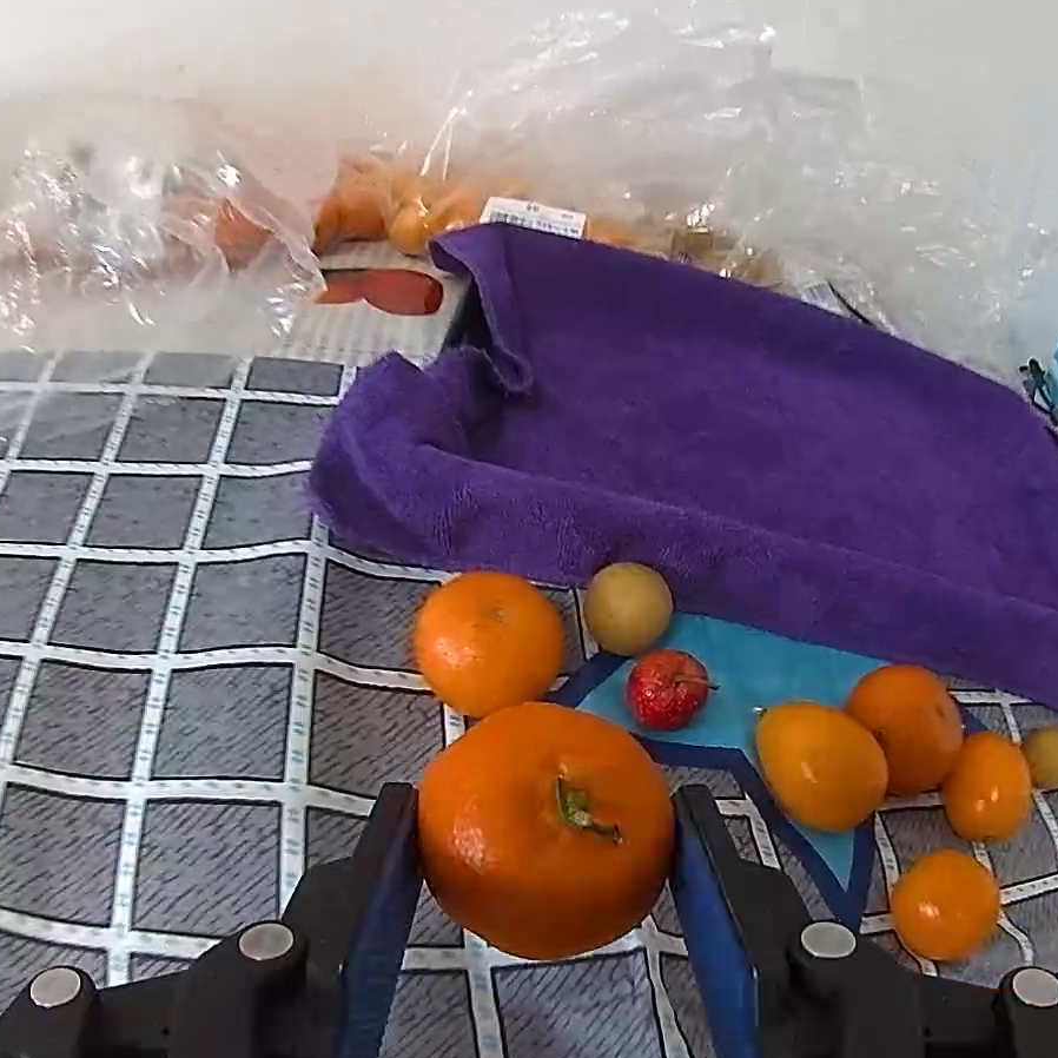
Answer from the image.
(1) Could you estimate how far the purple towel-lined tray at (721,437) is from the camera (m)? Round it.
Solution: 0.30 m
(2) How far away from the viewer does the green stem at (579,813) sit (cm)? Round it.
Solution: 10 cm
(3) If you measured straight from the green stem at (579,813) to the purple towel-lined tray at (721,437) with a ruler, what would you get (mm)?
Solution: 234 mm
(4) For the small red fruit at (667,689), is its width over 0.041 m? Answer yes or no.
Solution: no
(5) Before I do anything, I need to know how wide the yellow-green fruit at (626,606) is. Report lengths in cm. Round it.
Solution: 3 cm
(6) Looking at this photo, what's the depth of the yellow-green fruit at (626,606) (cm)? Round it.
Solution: 20 cm
